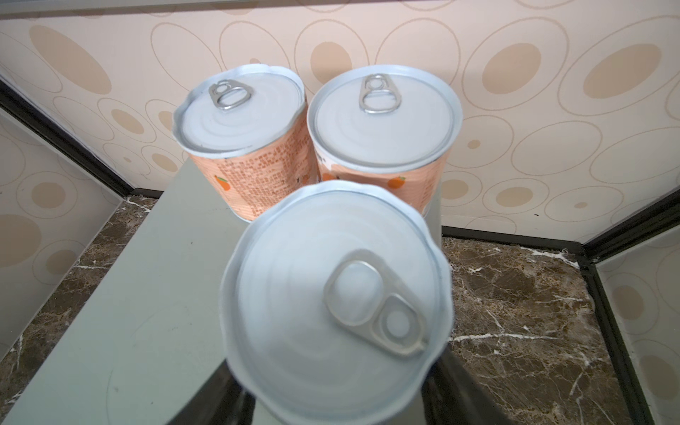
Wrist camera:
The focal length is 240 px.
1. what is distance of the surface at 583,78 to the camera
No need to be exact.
Approximately 0.28 meters.
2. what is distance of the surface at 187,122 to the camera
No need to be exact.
Approximately 0.13 meters.
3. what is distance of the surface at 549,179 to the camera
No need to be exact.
Approximately 0.41 meters.
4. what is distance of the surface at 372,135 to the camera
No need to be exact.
Approximately 0.11 meters.
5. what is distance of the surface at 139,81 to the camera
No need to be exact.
Approximately 0.41 meters.
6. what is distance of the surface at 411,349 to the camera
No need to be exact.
Approximately 0.07 meters.
